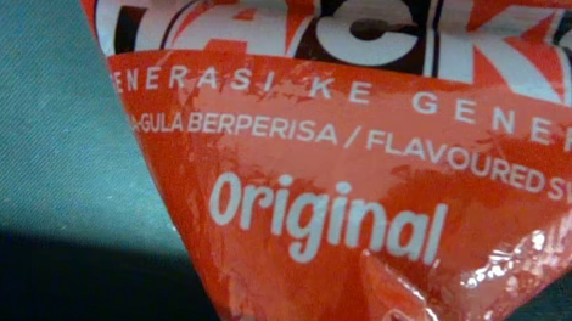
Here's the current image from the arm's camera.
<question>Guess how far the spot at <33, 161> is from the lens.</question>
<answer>14.5 centimetres</answer>
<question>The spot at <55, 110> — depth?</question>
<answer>13.7 centimetres</answer>
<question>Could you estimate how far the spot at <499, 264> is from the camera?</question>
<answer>5.8 centimetres</answer>
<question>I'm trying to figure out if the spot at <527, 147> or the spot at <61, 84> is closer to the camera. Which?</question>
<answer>the spot at <527, 147></answer>
